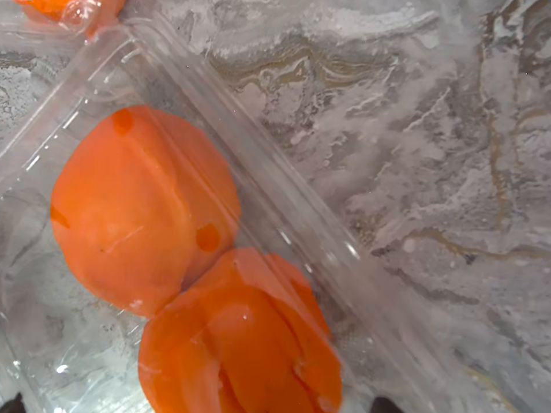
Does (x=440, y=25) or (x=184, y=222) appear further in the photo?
(x=440, y=25)

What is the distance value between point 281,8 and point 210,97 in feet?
0.17

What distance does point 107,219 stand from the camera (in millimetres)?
130

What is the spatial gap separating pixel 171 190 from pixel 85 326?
11.7 centimetres

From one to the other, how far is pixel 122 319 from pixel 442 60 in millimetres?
186

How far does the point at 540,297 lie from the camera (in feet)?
0.56

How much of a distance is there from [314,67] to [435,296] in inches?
4.11

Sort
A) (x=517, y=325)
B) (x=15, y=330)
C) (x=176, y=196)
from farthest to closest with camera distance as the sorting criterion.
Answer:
(x=15, y=330) → (x=517, y=325) → (x=176, y=196)

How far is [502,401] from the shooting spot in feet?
0.56

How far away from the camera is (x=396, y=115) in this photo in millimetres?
181

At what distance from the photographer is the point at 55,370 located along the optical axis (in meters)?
0.20

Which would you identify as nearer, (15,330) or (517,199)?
(517,199)

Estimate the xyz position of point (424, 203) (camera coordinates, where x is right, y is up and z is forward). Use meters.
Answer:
(0.058, 0.001, 0.177)

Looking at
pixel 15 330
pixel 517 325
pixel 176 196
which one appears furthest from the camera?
pixel 15 330

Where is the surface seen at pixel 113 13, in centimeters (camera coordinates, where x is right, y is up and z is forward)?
(-8.9, 9.9, 19.9)

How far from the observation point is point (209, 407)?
0.12m

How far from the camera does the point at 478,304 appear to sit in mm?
172

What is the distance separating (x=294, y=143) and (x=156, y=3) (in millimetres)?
107

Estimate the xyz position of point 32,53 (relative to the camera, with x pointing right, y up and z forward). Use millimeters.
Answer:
(-151, 89, 214)

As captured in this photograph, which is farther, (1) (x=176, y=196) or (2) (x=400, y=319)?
(2) (x=400, y=319)

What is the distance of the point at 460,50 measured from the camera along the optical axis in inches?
7.05

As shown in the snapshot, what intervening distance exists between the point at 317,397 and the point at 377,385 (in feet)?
0.18

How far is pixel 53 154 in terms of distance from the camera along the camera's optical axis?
20.8 centimetres
